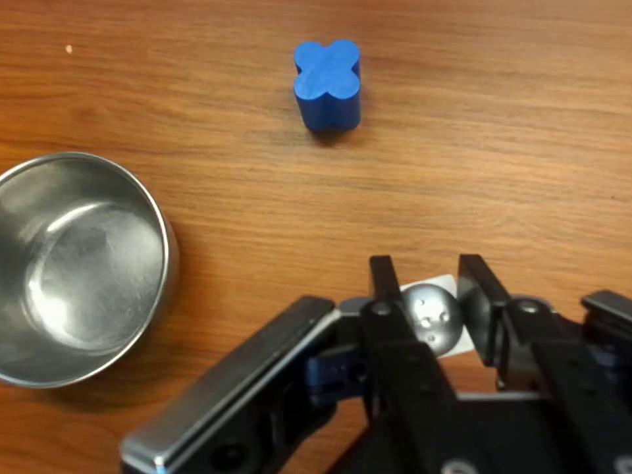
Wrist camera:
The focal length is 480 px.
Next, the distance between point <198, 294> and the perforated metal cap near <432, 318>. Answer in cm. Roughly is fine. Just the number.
18
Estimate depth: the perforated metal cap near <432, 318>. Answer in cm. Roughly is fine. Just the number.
16
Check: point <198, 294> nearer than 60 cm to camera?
yes
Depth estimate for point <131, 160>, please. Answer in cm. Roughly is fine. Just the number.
32
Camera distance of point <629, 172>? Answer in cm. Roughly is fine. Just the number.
28
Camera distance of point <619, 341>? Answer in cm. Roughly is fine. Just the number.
12
